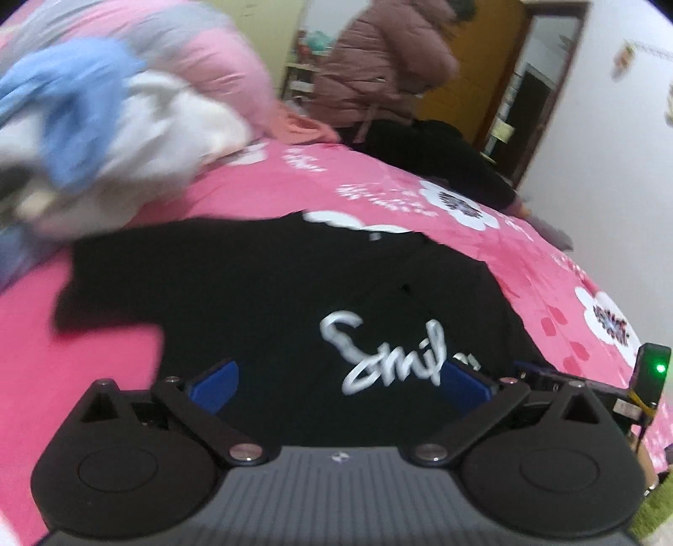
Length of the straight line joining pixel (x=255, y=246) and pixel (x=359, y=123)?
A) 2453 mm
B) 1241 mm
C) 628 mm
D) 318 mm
C
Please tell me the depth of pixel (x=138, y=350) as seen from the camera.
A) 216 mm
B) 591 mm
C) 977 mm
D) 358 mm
A
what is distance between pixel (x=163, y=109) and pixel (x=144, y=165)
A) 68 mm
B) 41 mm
A
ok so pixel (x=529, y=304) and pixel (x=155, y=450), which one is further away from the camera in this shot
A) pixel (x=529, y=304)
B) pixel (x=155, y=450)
A
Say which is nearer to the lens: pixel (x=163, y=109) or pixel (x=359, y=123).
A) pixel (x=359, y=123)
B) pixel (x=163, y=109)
B
